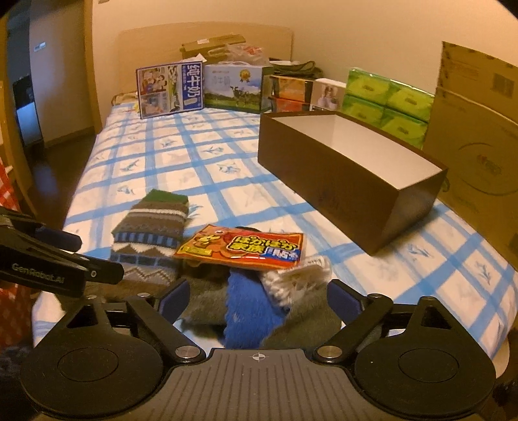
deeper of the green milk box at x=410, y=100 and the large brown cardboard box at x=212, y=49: The large brown cardboard box
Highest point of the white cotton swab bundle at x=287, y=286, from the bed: 2.7 in
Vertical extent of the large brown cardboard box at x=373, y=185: 4.6 in
